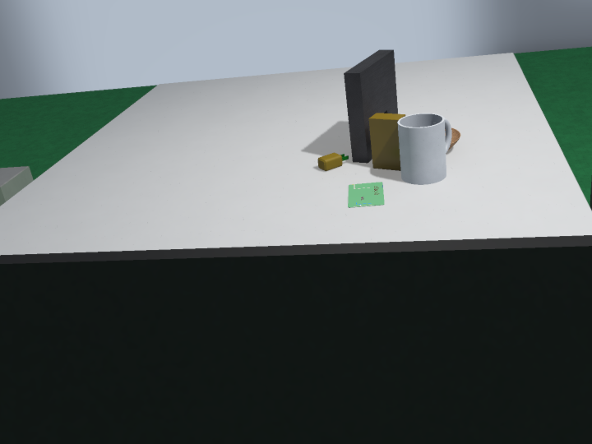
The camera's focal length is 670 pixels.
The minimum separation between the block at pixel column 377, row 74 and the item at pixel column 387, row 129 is 19 millimetres.
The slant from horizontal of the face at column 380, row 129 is 90°.
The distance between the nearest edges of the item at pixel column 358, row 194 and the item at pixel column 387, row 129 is 50 millimetres.
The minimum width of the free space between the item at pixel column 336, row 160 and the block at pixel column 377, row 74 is 6 millimetres.
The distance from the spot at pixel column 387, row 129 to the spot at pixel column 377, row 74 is 126 millimetres.
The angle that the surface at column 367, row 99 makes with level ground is 90°.
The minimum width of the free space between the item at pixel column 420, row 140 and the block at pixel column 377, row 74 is 81 millimetres.
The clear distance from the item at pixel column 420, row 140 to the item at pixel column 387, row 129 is 8 millimetres.
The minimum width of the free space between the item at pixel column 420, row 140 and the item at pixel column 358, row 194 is 31 millimetres.
